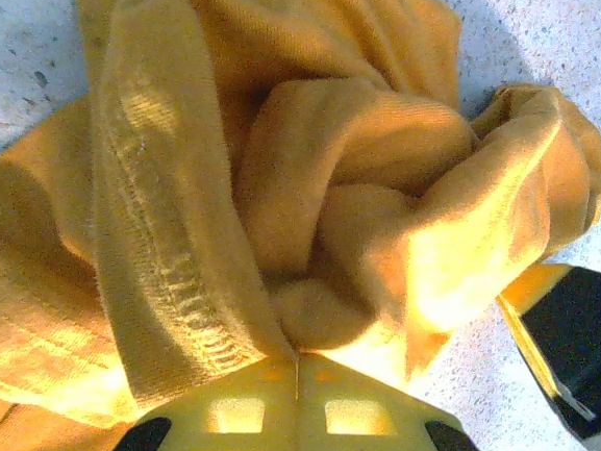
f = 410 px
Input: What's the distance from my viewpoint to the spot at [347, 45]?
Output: 12.7 centimetres.
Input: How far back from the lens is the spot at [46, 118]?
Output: 10.5 centimetres.
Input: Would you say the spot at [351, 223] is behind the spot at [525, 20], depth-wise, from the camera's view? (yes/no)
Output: No.
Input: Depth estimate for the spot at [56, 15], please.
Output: 10.1 centimetres.
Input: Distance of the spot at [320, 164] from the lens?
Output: 10.6 centimetres.
